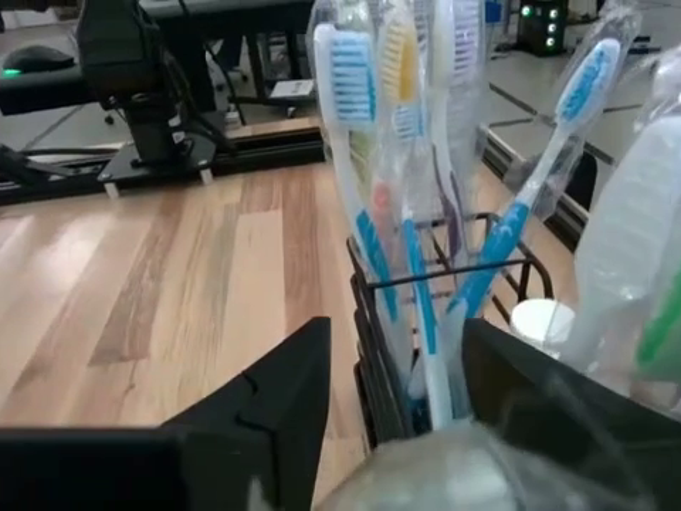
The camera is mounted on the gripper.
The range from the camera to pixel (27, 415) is twenty-eight centimetres.
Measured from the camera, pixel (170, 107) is fifty-one centimetres away.
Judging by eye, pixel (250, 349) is thirty centimetres from the camera.
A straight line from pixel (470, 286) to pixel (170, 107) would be forty-three centimetres long.
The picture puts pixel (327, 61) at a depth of fourteen centimetres.
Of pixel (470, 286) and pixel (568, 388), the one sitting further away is pixel (470, 286).
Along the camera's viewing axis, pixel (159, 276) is thirty-eight centimetres out.
